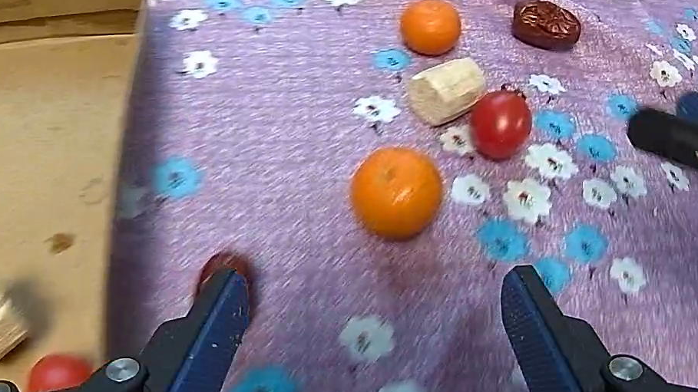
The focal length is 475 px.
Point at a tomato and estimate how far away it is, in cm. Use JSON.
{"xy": [501, 124], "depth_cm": 20.8}
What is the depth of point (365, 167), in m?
0.185
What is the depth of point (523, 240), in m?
0.197
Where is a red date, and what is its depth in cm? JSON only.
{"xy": [546, 25], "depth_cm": 26.3}
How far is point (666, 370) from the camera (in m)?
0.163
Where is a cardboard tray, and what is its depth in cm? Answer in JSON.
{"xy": [12, 109], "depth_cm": 19.7}
